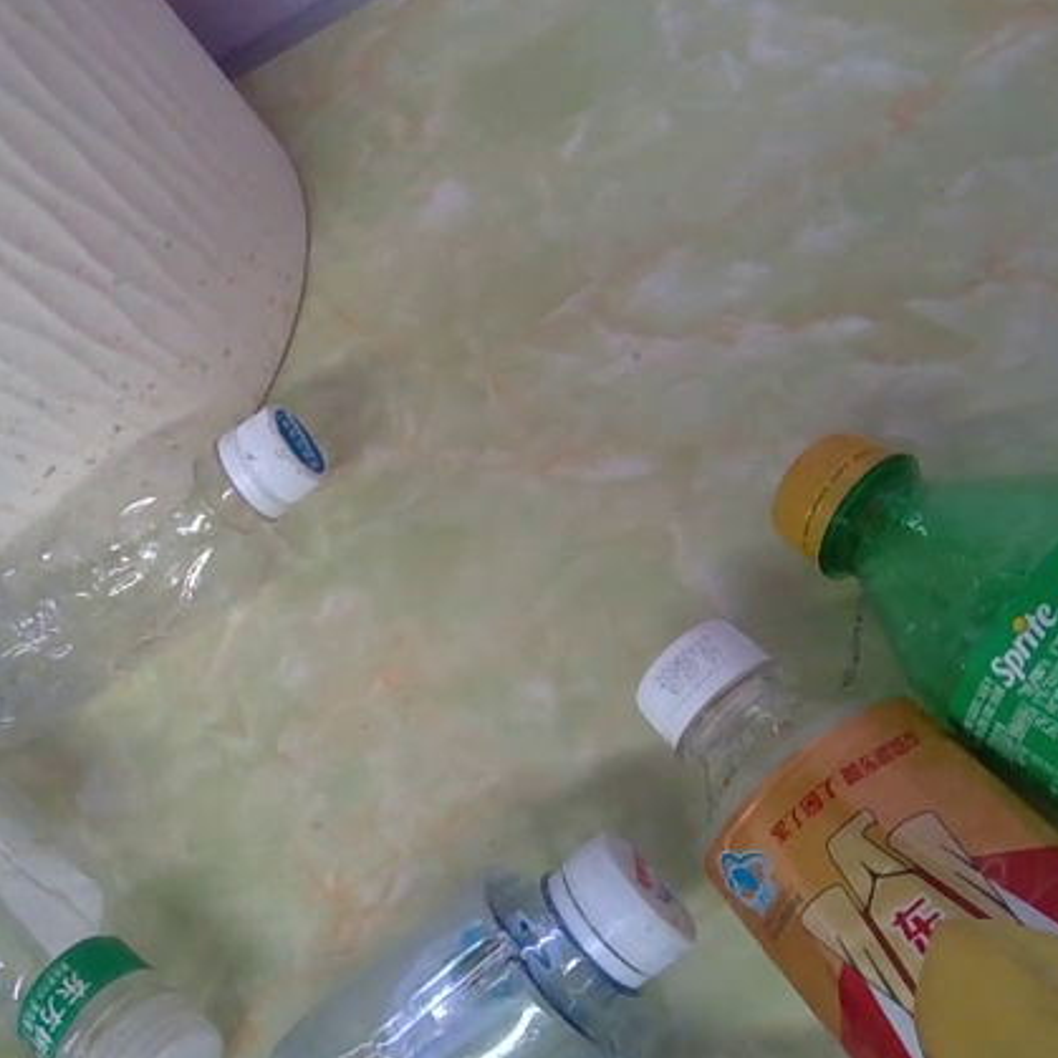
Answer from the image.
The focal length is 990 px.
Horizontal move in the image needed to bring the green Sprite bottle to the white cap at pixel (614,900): left.
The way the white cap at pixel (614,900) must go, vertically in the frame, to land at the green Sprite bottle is up.
